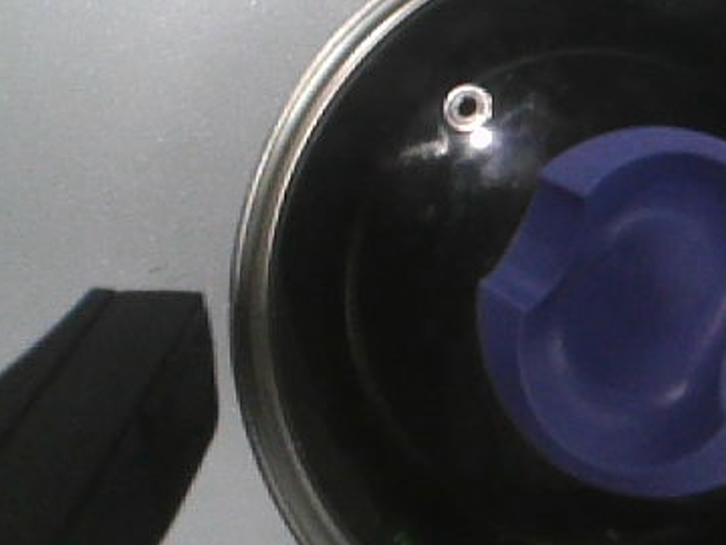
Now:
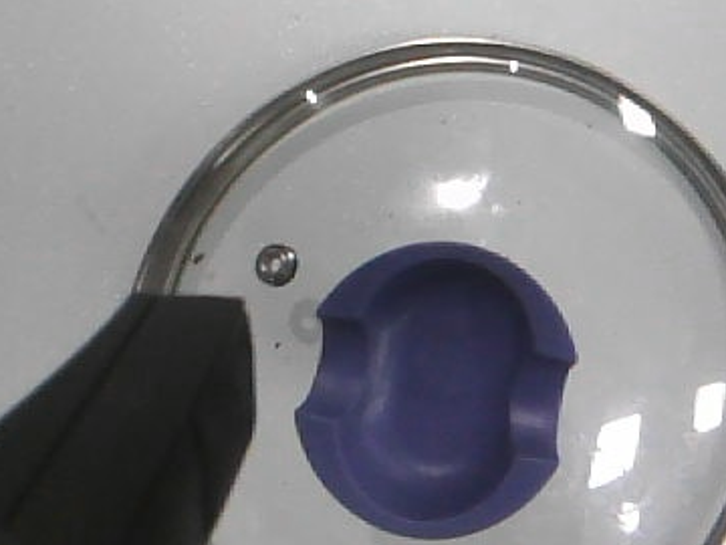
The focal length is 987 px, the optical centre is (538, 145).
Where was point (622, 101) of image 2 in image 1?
hidden
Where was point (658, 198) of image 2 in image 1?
hidden
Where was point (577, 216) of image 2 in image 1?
hidden
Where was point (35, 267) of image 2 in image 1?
out of view
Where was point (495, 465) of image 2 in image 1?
moved
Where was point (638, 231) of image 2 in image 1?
hidden
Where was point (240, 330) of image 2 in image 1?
on the gripper
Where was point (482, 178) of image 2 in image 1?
out of view
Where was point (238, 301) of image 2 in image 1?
on the gripper
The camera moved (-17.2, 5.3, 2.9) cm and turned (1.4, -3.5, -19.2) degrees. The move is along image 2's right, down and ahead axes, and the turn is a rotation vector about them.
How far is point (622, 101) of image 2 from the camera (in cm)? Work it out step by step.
In image 1: hidden, so can't triangulate
Depth by eye ≈ 27.1 cm
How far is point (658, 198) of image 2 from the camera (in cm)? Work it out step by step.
In image 1: hidden, so can't triangulate
Depth by eye ≈ 27.1 cm
